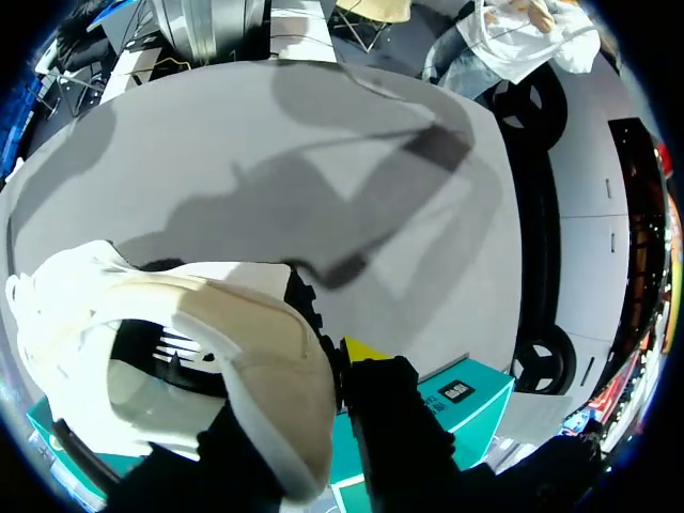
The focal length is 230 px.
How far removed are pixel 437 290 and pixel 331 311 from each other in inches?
7.77

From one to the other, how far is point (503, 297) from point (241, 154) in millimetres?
636

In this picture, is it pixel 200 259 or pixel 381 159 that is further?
pixel 381 159

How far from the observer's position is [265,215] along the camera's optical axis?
0.918 feet

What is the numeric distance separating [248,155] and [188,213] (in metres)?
0.111

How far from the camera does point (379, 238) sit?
0.331 m

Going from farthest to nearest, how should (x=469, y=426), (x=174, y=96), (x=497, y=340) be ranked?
(x=497, y=340) > (x=469, y=426) > (x=174, y=96)

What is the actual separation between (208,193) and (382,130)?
0.283 m

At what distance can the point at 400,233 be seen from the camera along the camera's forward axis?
0.342 meters

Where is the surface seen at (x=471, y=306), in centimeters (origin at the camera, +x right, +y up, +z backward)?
(28.8, -10.6, -40.6)

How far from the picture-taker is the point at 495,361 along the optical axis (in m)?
0.464

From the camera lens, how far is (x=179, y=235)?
24.4 centimetres

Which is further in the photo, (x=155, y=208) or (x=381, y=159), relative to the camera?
(x=381, y=159)

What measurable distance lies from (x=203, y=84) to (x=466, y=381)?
2.279 ft

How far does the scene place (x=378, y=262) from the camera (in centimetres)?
33.1

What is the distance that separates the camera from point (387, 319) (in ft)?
1.114

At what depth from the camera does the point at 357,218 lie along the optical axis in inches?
12.56

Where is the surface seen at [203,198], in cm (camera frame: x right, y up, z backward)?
(-17.1, 7.5, -25.3)

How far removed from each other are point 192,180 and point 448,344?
52.1 centimetres

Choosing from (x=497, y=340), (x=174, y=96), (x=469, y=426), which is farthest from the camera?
(x=497, y=340)

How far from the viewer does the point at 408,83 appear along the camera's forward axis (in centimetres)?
34.9

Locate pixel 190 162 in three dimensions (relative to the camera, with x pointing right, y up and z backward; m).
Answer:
(-0.196, 0.126, -0.243)

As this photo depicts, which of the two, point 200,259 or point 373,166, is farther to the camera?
point 373,166
